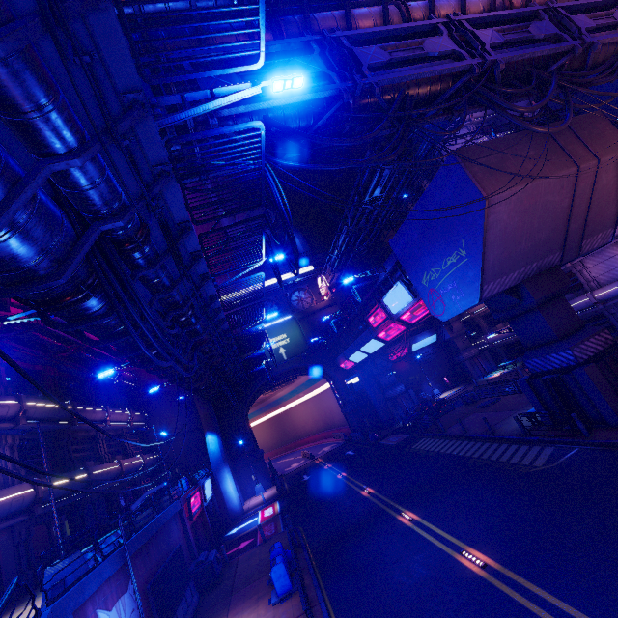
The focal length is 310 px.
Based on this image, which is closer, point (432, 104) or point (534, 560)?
point (534, 560)

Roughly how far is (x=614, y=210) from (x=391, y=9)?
15758 mm

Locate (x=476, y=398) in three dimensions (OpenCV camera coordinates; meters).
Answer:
(16.16, 8.62, 29.81)

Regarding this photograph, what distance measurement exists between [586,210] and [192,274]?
1936cm

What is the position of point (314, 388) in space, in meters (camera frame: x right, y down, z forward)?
(0.93, 13.97, 54.19)

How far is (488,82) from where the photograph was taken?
11273mm

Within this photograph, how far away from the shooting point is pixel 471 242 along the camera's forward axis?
560 inches

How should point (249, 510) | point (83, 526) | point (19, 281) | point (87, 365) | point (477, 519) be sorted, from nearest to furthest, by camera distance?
point (19, 281) < point (477, 519) < point (83, 526) < point (87, 365) < point (249, 510)

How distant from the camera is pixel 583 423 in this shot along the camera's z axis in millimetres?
14898

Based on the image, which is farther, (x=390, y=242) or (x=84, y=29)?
(x=390, y=242)

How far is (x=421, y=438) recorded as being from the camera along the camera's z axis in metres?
27.0

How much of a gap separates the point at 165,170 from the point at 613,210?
22179mm

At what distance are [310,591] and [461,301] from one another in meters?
14.5

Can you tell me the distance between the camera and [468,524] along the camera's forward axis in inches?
473

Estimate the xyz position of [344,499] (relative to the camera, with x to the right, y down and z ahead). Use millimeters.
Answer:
(2411, 13048, 21141)

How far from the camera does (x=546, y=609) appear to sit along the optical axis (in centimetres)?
741

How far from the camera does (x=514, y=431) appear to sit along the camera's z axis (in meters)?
18.4

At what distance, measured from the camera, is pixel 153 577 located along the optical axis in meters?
13.8

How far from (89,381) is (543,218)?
34415mm

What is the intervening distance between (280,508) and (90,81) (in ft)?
98.2

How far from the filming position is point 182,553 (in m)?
16.6

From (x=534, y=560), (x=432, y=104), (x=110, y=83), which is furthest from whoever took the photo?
(x=432, y=104)

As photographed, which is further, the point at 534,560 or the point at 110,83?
the point at 534,560
